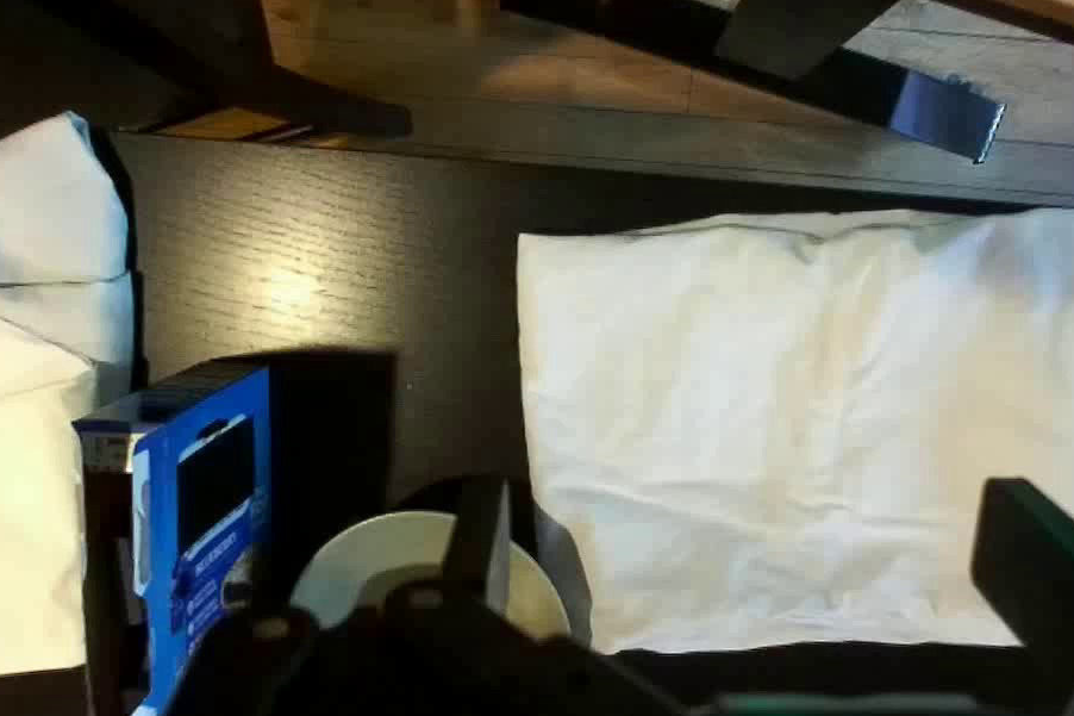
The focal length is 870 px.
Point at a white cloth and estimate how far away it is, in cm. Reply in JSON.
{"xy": [825, 436], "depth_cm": 49.5}
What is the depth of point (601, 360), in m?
0.50
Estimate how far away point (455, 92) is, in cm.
127.5
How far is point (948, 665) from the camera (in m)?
0.54
